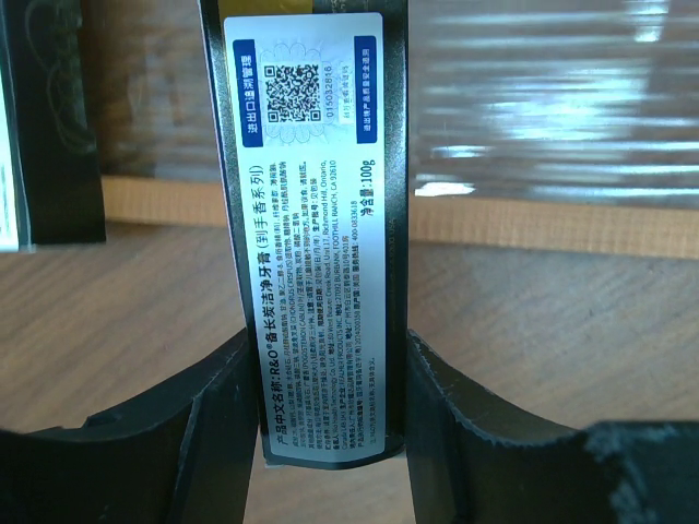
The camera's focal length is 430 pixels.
Query: Is the surface at column 400, row 500 further away from the camera than the surface at column 576, row 149?
Result: Yes.
Query: How far does the surface at column 236, row 342 lie from the point of view of this shot? No need to be exact.
Result: 0.12 m.
Query: Figure out the depth difference between the surface at column 118, row 242 and the closer surface at column 522, row 425
No need to be exact.
Result: 0.16 m.
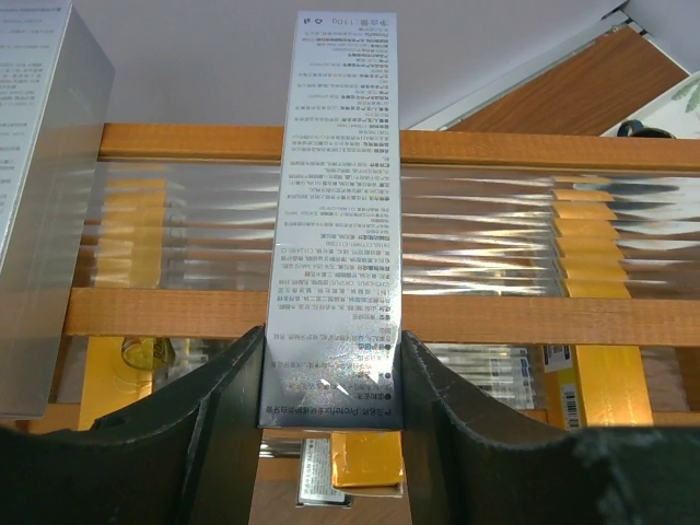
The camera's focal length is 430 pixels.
Query: Is the surface at column 294, row 73 further away from the camera than the surface at column 681, row 420?
Result: No.
Query: How far does the surface at column 563, row 318 lie from the point of view of this shot? No need to be exact.
Result: 0.18 m.
Query: Figure out the depth difference between the surface at column 271, row 473 and the closer surface at column 649, row 378
No need to be exact.
Result: 0.08 m.
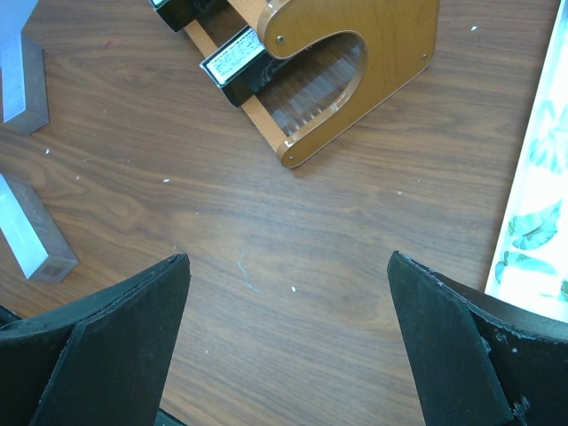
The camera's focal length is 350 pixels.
Query: How far does the surface at column 290, row 74 lie from the point of view of this shot? No need to be exact.
Result: 0.41 m.
